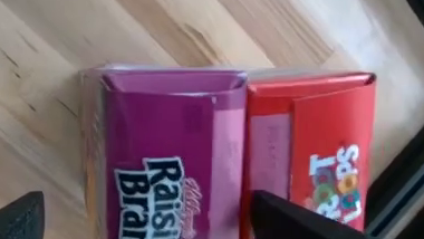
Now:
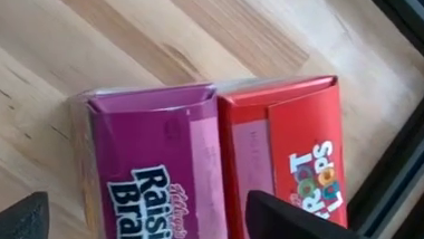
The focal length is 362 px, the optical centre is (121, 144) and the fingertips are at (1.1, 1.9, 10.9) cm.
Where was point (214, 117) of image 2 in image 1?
[242, 109]
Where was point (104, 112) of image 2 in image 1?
[119, 90]
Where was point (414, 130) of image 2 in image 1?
out of view
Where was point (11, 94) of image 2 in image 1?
[18, 61]
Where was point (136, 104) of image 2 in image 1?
[155, 85]
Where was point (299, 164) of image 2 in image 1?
[320, 167]
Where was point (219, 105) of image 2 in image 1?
[247, 95]
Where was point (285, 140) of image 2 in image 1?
[308, 138]
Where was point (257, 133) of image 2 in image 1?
[277, 128]
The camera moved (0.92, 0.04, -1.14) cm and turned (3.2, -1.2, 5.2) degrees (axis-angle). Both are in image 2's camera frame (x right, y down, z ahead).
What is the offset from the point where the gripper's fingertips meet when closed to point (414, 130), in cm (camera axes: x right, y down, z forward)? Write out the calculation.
In image 1: out of view, so can't triangulate
Depth by eye: about 27.0 cm
Right of the camera: about 22.2 cm
Down from the camera: about -1.1 cm
From the fingertips = (right, down, depth) - fingertips = (22.2, -1.1, 27.0) - (1.1, 1.9, 10.9) = (21.1, -3.0, 16.1) cm
Would the fingertips close on that exact spot? no
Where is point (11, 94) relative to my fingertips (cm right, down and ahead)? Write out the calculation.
In image 1: (18, 61)
Lens distortion: small
With the camera's turn undone = (18, 61) rotated by (-3.2, 1.2, -5.2) degrees = (21, 92)
Parallax in x = 21 - 11 = 10 px
Pixels from centre = 21 - 121 = -100 px
Depth = (focal length * move right - pixels from centre * move ahead) / parallax = (362 * 0.92 - (-100) * (-1.14)) / 10 = (333.04 - 114) / 10 = 219.04 / 10 = 21.9 cm
Right of the camera = (x - centre x) * depth / focal length = (11 - 121) * 21.9 / 362 = -6.7 cm
Down from the camera = (y - centre y) * depth / focal length = (94 - 144) * 21.9 / 362 = -3.0 cm
From the fingertips = (right, down, depth) - fingertips = (-6.7, -3.0, 21.9) - (1.1, 1.9, 10.9) = (-7.8, -4.9, 11.0) cm
Would the fingertips close on that exact spot? no
